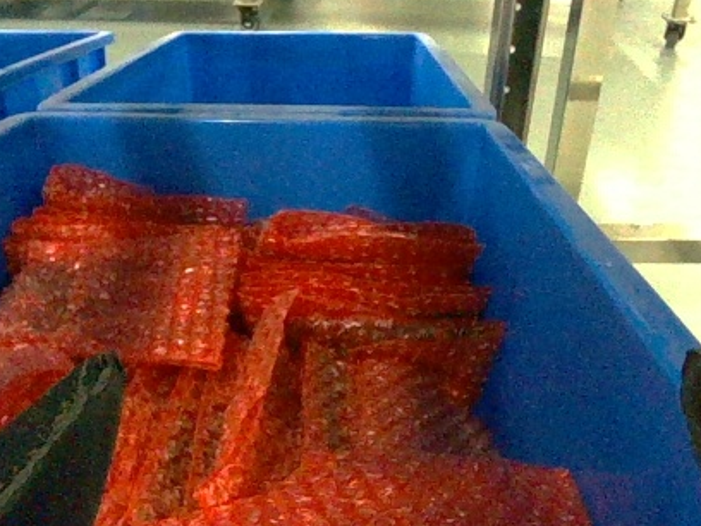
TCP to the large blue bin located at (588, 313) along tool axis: 0.140 m
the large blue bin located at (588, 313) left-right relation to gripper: right
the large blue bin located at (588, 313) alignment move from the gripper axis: right by 0.087 m; down by 0.094 m
